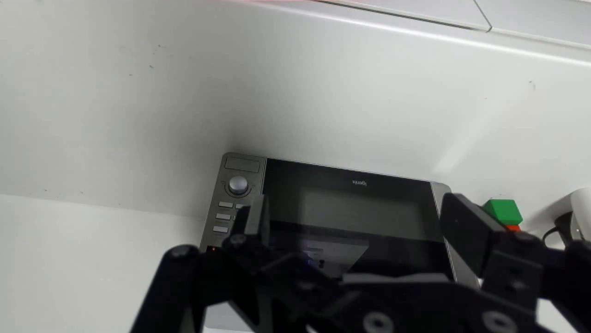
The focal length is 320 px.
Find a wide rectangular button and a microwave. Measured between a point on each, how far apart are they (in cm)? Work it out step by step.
Wide rectangular button: at (237, 163), depth ≈ 56.3 cm
Microwave: at (356, 218), depth ≈ 53.6 cm
Offset in the image plane ≈ 22.6 cm
Depth offset = 56.3 - 53.6 = 2.7 cm
Straight-line distance = √(offset in the image plane² + depth offset²) = √(22.6² + 2.7²) = 22.8 cm
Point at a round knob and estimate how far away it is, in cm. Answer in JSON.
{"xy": [238, 184], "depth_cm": 52.2}
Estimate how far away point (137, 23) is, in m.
0.41
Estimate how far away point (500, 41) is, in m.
0.41
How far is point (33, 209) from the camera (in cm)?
76.5
